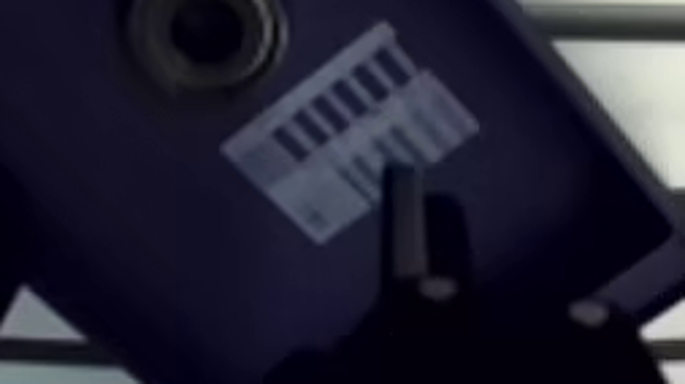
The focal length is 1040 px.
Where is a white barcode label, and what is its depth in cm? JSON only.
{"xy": [369, 114], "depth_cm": 24.0}
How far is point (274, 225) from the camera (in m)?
0.25
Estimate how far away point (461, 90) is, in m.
0.24
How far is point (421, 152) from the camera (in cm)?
24.4
